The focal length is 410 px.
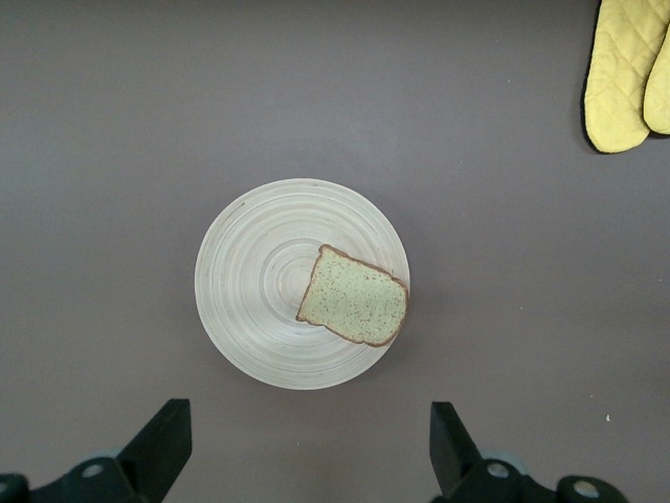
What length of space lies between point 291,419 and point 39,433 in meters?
0.393

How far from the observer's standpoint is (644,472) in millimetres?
631

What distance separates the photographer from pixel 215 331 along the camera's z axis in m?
0.571

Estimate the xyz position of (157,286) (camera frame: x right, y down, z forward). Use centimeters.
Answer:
(-26.8, 4.5, 59.9)

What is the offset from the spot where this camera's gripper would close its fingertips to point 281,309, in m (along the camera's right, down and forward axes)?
(-0.073, 0.016, 0.428)

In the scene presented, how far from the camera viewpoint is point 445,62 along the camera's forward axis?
560 mm

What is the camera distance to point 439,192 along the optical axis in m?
0.582

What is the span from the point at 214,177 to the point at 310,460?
0.455m

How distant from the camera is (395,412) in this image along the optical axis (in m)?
0.621

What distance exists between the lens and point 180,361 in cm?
61.3

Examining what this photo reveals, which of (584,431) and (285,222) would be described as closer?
(285,222)

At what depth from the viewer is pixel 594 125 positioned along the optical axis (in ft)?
1.829

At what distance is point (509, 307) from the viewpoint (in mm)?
601

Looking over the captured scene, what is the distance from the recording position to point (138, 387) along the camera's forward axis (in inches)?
24.29

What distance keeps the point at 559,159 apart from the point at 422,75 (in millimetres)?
229

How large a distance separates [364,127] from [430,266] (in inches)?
8.71

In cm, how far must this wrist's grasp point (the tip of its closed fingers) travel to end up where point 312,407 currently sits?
48.8

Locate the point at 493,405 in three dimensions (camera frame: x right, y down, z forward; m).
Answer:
(0.238, 0.229, 0.619)

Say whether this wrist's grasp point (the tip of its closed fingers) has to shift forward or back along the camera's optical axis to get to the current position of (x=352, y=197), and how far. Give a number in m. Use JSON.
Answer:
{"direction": "forward", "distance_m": 0.382}

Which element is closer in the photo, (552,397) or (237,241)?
(237,241)

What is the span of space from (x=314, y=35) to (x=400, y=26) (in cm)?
11.9

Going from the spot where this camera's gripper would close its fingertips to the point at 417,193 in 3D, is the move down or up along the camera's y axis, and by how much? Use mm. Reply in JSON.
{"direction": "up", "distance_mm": 152}

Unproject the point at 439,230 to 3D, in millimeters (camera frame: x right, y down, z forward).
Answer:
(146, -38, 588)

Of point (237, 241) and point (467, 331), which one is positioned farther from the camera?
point (467, 331)

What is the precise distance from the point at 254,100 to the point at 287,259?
22.8cm
